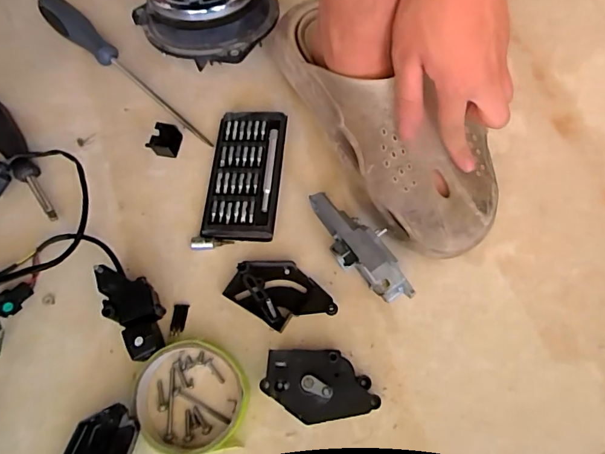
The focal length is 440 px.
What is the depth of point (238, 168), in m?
0.398
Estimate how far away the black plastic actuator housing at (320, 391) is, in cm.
34.8
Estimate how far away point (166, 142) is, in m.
0.403
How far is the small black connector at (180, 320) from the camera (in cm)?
36.9
